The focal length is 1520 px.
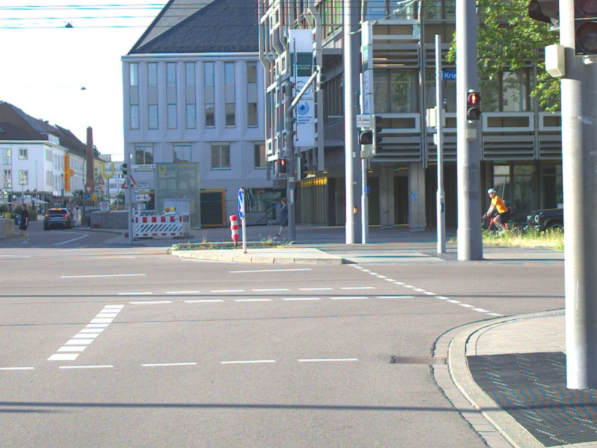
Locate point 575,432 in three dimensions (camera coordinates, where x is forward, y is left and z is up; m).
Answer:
(9.47, -1.72, -1.28)

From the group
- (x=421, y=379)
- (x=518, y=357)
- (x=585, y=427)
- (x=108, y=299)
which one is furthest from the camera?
(x=108, y=299)

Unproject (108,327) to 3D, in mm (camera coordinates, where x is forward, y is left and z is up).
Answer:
(17137, 2145, -1165)

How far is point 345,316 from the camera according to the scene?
18.4m

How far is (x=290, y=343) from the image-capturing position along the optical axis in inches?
593

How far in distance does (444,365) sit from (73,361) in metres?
3.30

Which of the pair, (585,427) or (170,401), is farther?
(170,401)

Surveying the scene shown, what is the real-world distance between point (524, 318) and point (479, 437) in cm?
879

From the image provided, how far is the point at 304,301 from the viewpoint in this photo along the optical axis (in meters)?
20.8

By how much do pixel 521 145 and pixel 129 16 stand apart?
33284mm

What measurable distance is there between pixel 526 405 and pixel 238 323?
7036 millimetres

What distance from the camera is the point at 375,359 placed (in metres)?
13.7

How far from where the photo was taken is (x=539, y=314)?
19.2 meters

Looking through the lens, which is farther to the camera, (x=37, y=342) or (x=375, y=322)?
(x=375, y=322)

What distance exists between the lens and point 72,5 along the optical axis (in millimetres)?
33903

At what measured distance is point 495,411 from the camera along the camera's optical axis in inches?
416

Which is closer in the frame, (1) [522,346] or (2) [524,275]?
(1) [522,346]

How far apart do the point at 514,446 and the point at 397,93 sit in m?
63.7

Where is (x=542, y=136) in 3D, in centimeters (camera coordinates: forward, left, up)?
(6631, -1060, 380)

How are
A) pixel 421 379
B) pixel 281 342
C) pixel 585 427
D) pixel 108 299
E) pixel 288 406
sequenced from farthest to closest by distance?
pixel 108 299 > pixel 281 342 > pixel 421 379 > pixel 288 406 > pixel 585 427

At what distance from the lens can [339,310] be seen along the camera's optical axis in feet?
63.3

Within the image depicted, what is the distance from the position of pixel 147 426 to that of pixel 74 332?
270 inches

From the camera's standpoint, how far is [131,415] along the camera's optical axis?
10.2 metres
